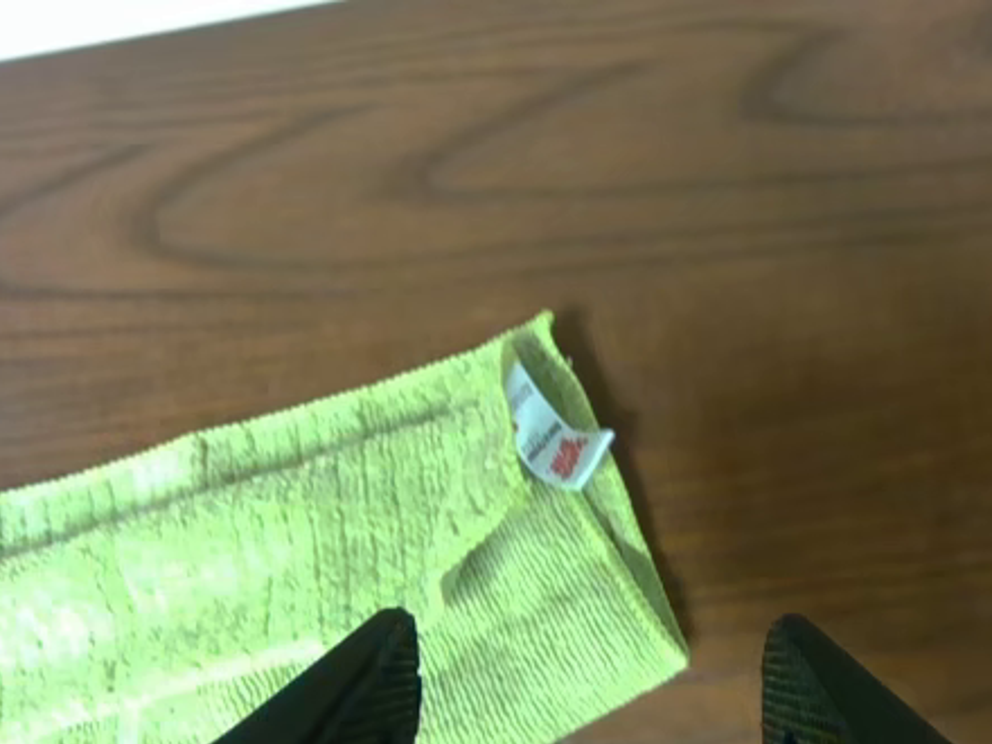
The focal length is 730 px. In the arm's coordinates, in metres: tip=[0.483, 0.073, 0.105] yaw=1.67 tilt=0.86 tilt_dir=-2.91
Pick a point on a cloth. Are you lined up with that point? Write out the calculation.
Cloth: pixel (104, 605)
Going straight down, the gripper lands at: (643, 699)
Gap right in the picture: about -0.145 m
Gap up in the picture: about 0.023 m
Picture right, in the arm's axes = (cos(yaw), sin(yaw)) = (cos(1.67), sin(1.67)) = (-0.099, 0.995)
Picture up, in the arm's axes = (-sin(yaw), cos(yaw)) = (-0.995, -0.099)
Move = gap right * picture right + gap up * picture up = -0.145 * (-0.099, 0.995) + 0.023 * (-0.995, -0.099) = (-0.009, -0.147) m
Goal = tip + move = (0.483, 0.073) + (-0.009, -0.147) = (0.474, -0.074) m
Length of the move = sqrt((-0.009)^2 + (-0.147)^2) = 0.147 m
Lined up (within 0.02 m)? 0.147 >= 0.02, so no
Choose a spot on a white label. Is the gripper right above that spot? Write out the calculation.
White label: pixel (560, 452)
Going straight down, the gripper lands at: (643, 699)
Gap right in the picture: about -0.021 m
Gap up in the picture: about 0.062 m
Picture right, in the arm's axes = (cos(yaw), sin(yaw)) = (cos(1.67), sin(1.67)) = (-0.099, 0.995)
Picture up, in the arm's axes = (-sin(yaw), cos(yaw)) = (-0.995, -0.099)
Move = gap right * picture right + gap up * picture up = -0.021 * (-0.099, 0.995) + 0.062 * (-0.995, -0.099) = (-0.060, -0.027) m
Goal = tip + move = (0.483, 0.073) + (-0.060, -0.027) = (0.423, 0.046) m
Length of the move = sqrt((-0.060)^2 + (-0.027)^2) = 0.066 m
Lined up (within 0.02 m)? 0.066 >= 0.02, so no
